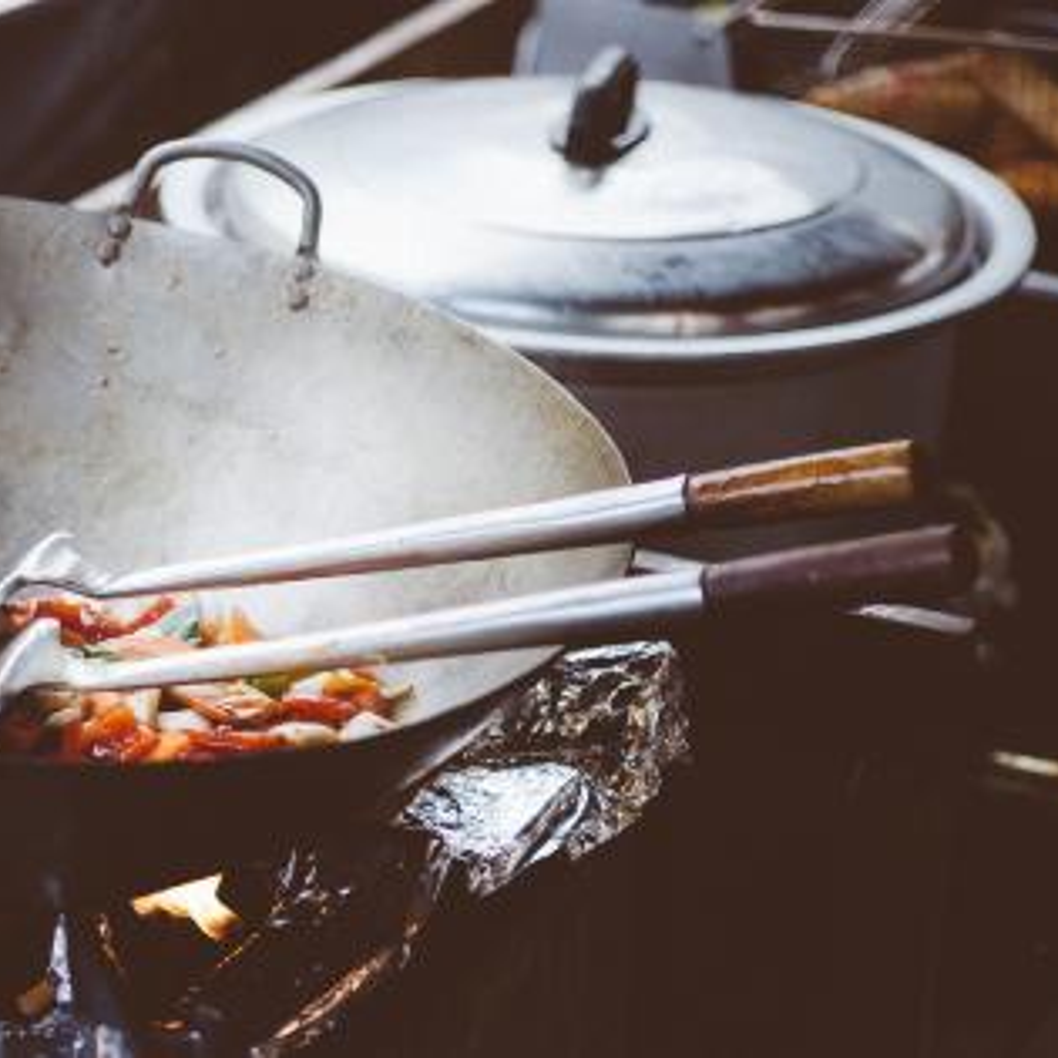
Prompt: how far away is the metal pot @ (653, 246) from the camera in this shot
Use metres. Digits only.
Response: 1.126

